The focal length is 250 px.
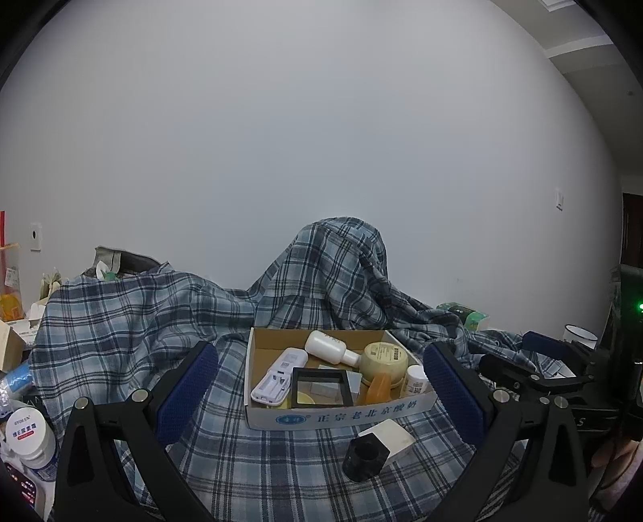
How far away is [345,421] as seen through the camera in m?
0.240

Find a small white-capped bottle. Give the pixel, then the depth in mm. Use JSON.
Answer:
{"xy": [415, 380], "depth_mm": 265}

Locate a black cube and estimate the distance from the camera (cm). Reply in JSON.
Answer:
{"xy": [366, 458], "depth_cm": 16.4}

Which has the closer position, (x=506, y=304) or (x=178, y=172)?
(x=178, y=172)

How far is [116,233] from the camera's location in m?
0.461

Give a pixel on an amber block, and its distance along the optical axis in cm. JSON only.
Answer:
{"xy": [378, 386], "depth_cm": 26.9}

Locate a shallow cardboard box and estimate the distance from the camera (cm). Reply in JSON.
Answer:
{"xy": [337, 412], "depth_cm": 23.2}

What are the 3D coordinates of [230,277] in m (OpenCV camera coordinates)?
(-0.210, 0.016, 0.549)

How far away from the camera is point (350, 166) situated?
0.545 meters

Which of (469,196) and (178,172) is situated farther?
(469,196)

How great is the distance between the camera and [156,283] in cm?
36.4

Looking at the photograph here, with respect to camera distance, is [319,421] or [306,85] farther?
[306,85]

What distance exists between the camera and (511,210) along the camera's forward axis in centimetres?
67.1

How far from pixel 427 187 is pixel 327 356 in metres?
0.504

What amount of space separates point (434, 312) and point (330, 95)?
1.831 feet

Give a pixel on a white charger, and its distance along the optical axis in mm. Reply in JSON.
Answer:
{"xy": [392, 437], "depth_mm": 206}

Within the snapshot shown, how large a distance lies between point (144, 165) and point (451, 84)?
0.903 m

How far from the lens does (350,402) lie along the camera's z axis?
249mm

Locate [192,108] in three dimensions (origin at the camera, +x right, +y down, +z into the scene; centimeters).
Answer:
(-30.8, -38.9, 43.6)

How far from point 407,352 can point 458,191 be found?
0.514 m

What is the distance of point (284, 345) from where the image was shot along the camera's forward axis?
0.398m

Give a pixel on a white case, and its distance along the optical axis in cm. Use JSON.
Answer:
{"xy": [278, 378], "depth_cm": 29.4}

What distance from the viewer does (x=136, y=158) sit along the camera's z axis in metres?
0.432
